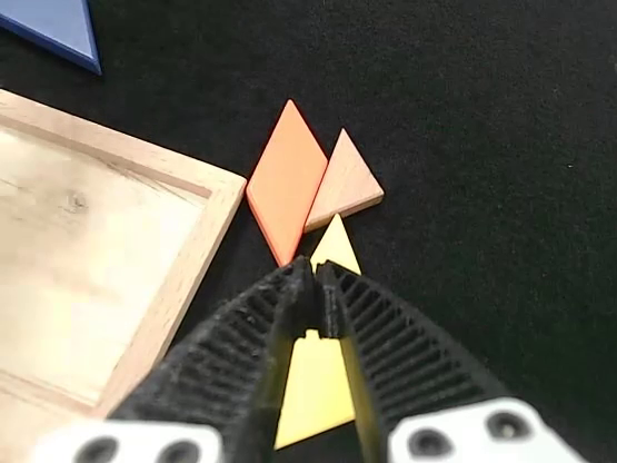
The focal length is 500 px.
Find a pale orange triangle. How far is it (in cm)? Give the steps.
Pixel: (345, 187)
Endpoints: (323, 180), (379, 201)
Span in pixels = √((379 − 323)² + (201 − 180)²) = 60 px
Physical span ≈ 2.3 cm
Depth = focal length × physical span ÷ span in pixels = 500 × 2.3 ÷ 60 = 19.2 cm
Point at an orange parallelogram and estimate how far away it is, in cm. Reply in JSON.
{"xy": [286, 183], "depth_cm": 18.7}
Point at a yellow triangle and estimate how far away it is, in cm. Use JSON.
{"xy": [334, 246], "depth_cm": 17.7}
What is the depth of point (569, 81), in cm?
24.9
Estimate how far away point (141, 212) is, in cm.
17.6
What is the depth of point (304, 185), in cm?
18.8
